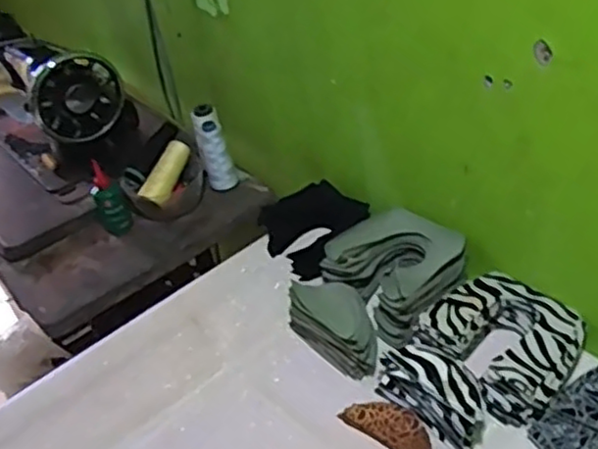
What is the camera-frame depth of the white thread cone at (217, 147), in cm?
108.2
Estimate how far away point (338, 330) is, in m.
0.763
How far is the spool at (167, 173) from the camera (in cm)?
105.1
